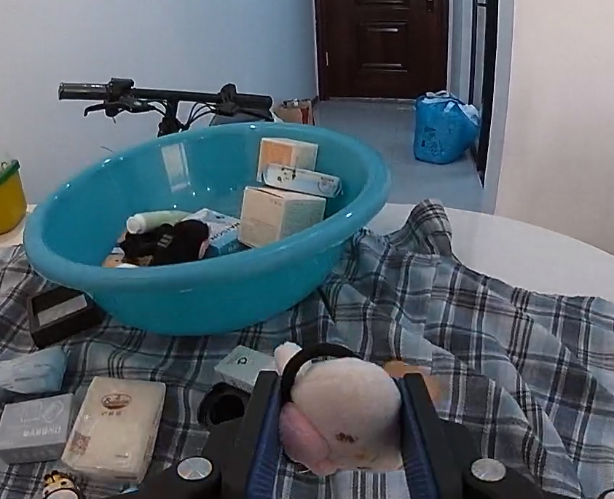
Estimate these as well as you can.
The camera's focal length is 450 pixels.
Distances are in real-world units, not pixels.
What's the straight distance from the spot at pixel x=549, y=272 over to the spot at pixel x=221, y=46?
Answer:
Best guess: 2017 millimeters.
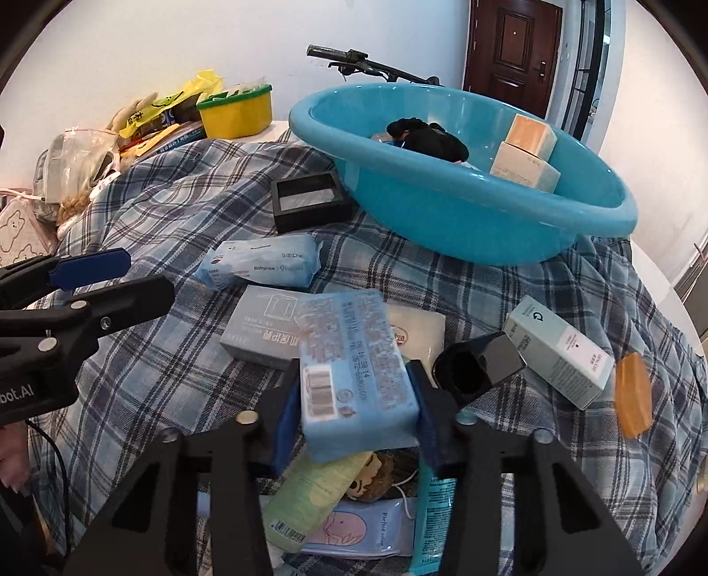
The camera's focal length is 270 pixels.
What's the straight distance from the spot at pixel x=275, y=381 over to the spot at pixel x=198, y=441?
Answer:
Best guess: 82 millimeters.
